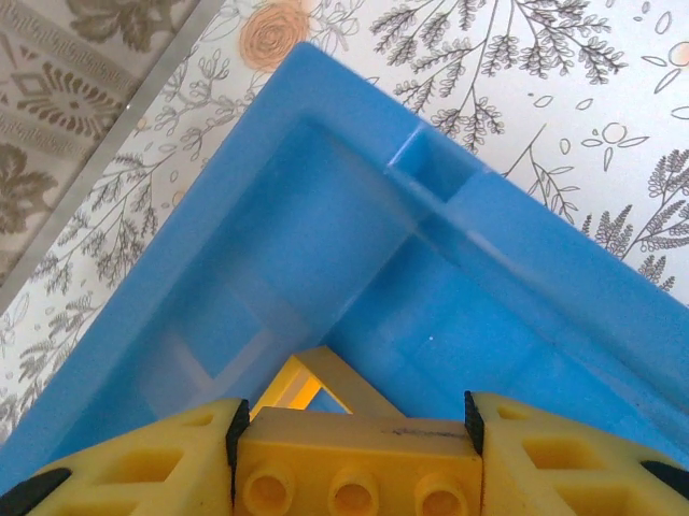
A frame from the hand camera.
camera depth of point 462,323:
0.167 m
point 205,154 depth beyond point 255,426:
0.134 m
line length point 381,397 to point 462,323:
0.045 m
